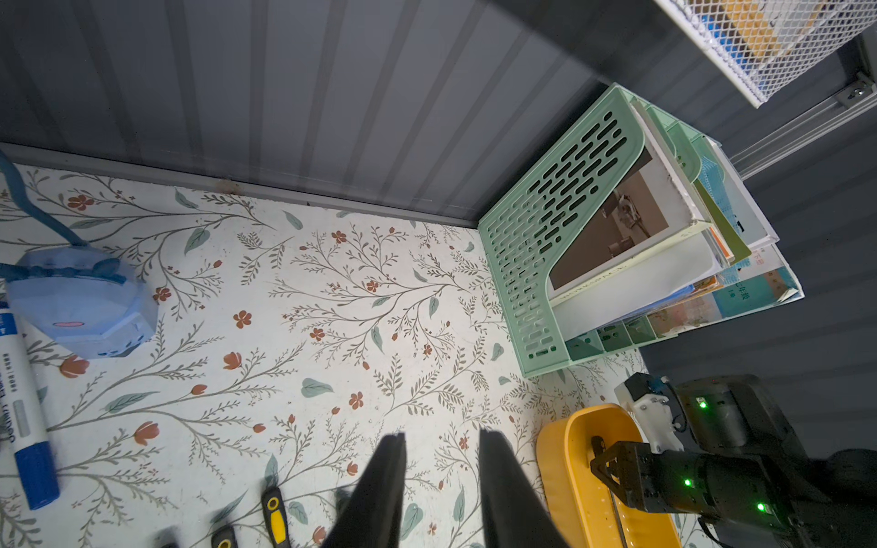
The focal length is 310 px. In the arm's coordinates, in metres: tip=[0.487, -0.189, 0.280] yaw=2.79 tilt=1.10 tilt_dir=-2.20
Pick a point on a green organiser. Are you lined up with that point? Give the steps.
Green organiser: pixel (528, 229)
Where the gripper would land if it went straight down: (307, 470)
Error right in the image ≈ 0.229 m
Error up in the image ≈ 0.281 m
Image right, in the arm's axes = (cos(yaw), sin(yaw)) = (cos(2.79), sin(2.79)) = (-0.939, 0.344)
Image up, in the arm's axes = (-sin(yaw), cos(yaw)) = (-0.344, -0.939)
Move = error right · image right + error up · image up = 0.229 · (-0.939, 0.344) + 0.281 · (-0.344, -0.939) = (-0.312, -0.185) m
Goal = tip + move = (0.487, -0.189) + (-0.312, -0.185) = (0.175, -0.374) m
Length of the move = √((-0.312)² + (-0.185)²) = 0.363 m
Lined up (within 0.02 m)? 0.363 ≥ 0.02, so no
